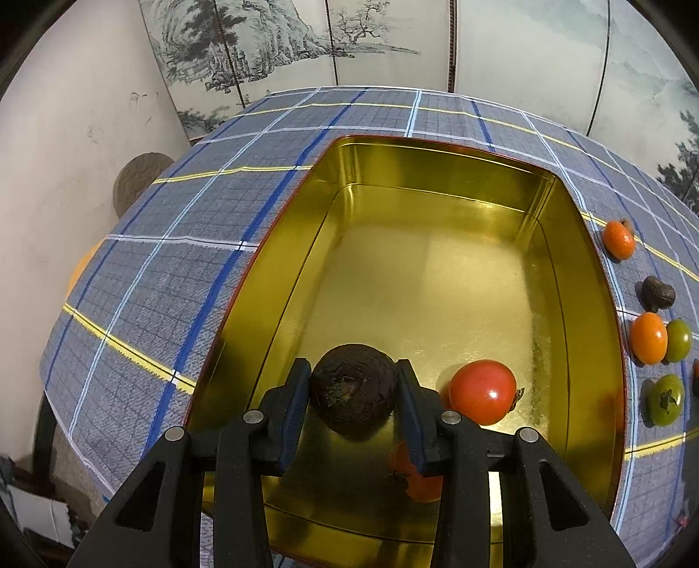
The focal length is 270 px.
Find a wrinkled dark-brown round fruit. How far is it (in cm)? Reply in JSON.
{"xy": [353, 387], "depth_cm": 10.2}
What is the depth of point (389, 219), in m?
0.19
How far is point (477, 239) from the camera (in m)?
0.17
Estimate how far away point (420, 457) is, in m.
0.07
